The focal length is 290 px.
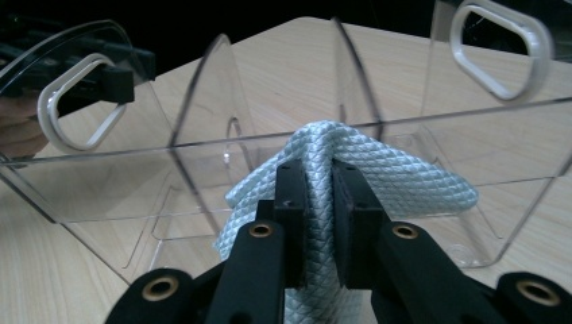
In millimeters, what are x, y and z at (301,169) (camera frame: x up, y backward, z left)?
(-2, -97, -5)

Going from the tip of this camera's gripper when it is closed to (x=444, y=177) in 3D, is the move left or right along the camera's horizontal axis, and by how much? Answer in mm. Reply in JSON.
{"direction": "right", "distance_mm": 50}

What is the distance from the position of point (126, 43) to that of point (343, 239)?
0.233m

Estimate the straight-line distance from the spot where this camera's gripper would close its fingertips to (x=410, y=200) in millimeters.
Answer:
40

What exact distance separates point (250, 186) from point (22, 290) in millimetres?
228

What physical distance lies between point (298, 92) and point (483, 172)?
0.294 meters

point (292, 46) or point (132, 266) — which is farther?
point (292, 46)

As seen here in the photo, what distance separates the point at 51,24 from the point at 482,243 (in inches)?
14.14

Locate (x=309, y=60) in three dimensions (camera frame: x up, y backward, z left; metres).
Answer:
(0.161, -0.462, -0.038)

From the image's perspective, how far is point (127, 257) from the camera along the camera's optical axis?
0.229 m

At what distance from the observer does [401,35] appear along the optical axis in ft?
1.588

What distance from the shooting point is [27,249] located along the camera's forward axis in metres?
0.250

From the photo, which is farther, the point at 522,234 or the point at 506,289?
the point at 522,234

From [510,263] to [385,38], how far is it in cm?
40.4

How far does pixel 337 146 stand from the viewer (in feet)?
0.367

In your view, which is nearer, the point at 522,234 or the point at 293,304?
the point at 293,304

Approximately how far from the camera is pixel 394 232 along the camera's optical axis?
0.217 feet

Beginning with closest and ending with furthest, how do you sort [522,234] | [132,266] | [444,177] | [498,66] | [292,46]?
1. [444,177]
2. [522,234]
3. [132,266]
4. [498,66]
5. [292,46]

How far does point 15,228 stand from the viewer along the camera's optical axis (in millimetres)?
271

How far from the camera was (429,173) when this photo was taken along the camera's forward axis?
0.353ft

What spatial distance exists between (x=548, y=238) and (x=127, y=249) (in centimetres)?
30.5

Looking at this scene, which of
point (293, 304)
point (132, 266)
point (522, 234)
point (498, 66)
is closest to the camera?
point (293, 304)

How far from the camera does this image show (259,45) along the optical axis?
542mm

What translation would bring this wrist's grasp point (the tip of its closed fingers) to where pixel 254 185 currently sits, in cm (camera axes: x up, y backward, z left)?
(-0.3, -0.5, 2.1)

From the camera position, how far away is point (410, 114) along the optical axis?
0.317 metres

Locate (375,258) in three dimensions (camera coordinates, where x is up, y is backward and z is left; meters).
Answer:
(-0.024, -0.071, -0.022)

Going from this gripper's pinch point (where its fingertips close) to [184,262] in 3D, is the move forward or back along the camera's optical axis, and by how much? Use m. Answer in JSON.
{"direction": "forward", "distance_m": 0.106}
